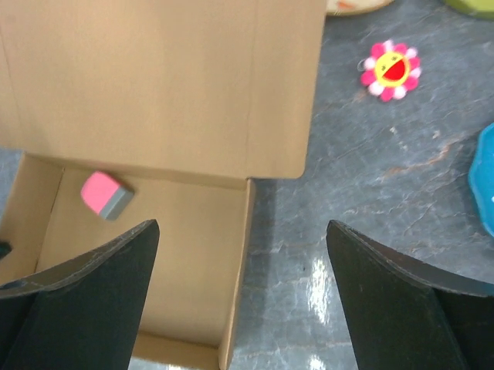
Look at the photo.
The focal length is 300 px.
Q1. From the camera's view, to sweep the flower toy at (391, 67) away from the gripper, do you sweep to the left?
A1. no

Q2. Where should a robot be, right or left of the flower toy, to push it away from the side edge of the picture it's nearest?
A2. right

